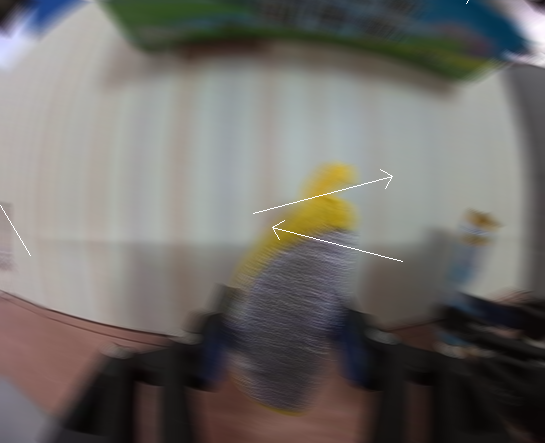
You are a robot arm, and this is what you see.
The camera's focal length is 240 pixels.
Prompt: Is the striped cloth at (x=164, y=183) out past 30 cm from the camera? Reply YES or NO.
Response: NO

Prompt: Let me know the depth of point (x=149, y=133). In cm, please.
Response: 17.9 cm

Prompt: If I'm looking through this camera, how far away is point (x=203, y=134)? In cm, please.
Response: 18.1 cm

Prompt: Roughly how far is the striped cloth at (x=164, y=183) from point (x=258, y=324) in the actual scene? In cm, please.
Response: 14.2 cm

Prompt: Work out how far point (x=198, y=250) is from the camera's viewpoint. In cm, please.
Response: 18.2 cm

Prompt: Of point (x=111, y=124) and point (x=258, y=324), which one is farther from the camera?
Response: point (x=111, y=124)

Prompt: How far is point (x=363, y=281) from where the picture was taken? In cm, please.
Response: 18.8 cm

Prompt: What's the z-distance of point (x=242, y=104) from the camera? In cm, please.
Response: 18.2 cm

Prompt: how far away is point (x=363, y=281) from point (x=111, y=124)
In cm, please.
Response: 28.0 cm

